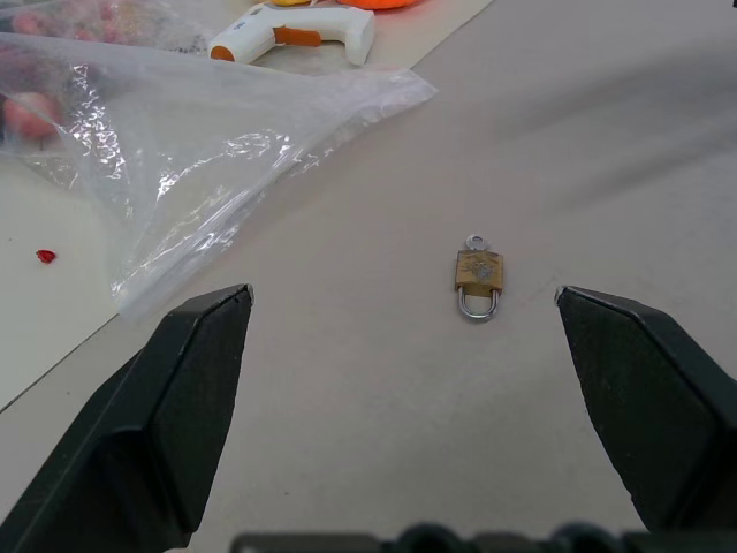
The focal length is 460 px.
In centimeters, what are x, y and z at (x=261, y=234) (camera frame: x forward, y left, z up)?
(26.5, 6.2, 2.5)

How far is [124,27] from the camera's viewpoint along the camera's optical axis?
37.6 cm

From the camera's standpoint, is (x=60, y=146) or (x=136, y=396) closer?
(x=136, y=396)

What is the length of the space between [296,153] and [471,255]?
13.3 centimetres

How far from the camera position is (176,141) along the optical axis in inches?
11.68

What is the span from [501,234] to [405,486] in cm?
14.3

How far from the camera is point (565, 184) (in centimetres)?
27.2

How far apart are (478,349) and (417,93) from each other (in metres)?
0.22

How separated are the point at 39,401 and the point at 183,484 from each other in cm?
19.5

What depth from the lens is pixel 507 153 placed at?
29.4cm

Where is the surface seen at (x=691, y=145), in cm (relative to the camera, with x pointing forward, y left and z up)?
(28.8, -20.8, 8.5)

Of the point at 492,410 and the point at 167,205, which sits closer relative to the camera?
the point at 492,410

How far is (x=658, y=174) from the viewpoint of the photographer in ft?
0.90

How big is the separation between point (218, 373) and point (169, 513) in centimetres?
2.3

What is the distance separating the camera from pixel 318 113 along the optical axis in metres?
0.32

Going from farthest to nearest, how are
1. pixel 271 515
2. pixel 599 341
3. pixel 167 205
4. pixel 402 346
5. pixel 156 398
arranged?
1. pixel 167 205
2. pixel 402 346
3. pixel 271 515
4. pixel 599 341
5. pixel 156 398

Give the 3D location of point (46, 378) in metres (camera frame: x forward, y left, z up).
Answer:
(0.218, 0.156, -0.049)

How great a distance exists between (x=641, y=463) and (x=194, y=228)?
0.24 meters

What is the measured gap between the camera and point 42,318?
9.46 inches

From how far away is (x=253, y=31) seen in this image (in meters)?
0.37

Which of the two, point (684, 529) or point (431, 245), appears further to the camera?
point (431, 245)

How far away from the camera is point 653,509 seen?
70 mm

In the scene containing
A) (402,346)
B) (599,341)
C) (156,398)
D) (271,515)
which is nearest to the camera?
(156,398)
